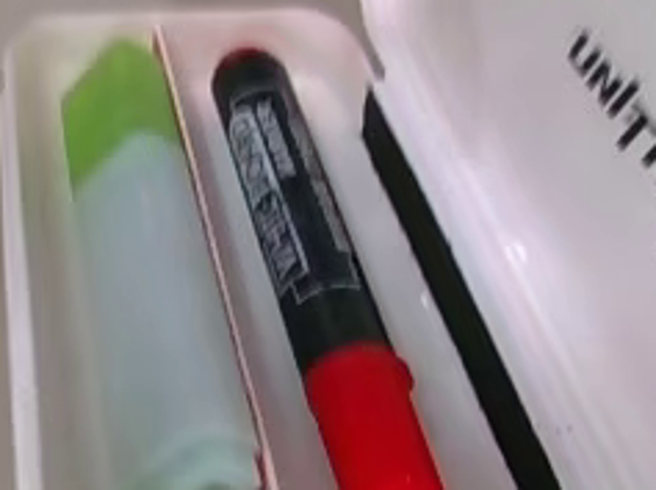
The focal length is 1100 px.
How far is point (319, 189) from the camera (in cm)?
22.8
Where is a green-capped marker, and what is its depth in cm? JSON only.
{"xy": [137, 275], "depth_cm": 20.9}
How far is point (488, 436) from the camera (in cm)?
20.4
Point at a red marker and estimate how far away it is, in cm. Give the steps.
Pixel: (316, 280)
Edge pixels: (279, 315), (369, 287)
Span in pixels = sqrt((369 - 279)**2 + (315 - 287)**2) = 94 px
Actual span ~ 1.8 cm
Distance = focal length * actual span / span in pixels = 1100 * 1.8 / 94 = 21.1 cm
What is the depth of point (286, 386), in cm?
21.0
